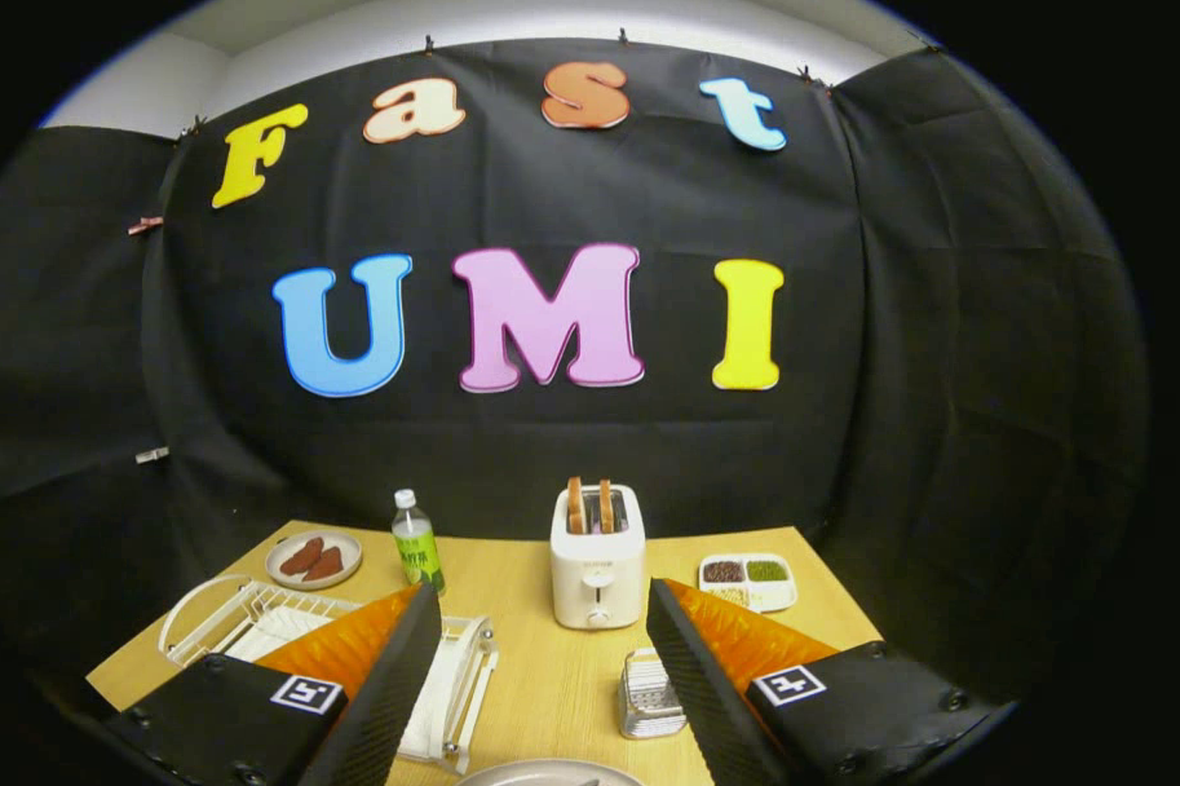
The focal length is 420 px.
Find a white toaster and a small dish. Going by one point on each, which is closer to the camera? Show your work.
White toaster: at (596, 561), depth ≈ 48.3 cm
Small dish: at (314, 560), depth ≈ 65.6 cm
Comparison: 48.3 < 65.6
Closer to the camera: white toaster
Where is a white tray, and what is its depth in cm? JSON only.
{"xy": [747, 581], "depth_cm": 57.6}
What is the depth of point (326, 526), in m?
0.836
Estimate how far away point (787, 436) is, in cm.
83.3
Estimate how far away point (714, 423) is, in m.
0.817
